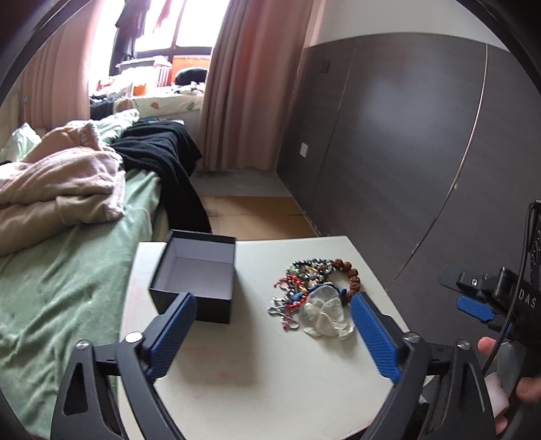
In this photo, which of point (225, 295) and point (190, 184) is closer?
point (225, 295)

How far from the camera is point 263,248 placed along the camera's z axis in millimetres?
385

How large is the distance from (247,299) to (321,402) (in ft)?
0.592

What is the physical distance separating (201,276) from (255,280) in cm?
8.5

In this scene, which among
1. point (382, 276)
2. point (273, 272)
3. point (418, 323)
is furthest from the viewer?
point (382, 276)

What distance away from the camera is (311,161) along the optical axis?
1236 millimetres

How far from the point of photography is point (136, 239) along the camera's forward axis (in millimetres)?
355

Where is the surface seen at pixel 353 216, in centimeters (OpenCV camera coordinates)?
(37.4, -8.5, 90.7)

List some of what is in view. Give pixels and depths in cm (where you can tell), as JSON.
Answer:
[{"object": "beige blanket", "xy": [57, 182]}, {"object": "white table", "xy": [264, 365], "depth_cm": 21.9}, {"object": "green sheet", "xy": [54, 290]}, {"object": "open black box", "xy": [197, 273], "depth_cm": 30.5}, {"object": "dark panelled wall", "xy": [405, 152], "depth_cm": 59.6}, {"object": "black garment", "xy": [162, 152], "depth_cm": 62.2}]

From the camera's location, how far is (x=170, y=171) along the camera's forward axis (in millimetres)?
633

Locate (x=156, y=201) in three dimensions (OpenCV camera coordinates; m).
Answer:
(-0.339, -0.099, 0.536)

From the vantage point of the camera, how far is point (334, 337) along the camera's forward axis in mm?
263

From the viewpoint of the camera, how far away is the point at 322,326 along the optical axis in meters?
0.259

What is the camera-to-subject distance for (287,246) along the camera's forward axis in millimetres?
401

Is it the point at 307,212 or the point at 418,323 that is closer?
the point at 418,323

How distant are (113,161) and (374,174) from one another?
0.927m

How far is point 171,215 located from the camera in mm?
745

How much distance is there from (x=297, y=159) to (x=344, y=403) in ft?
4.733
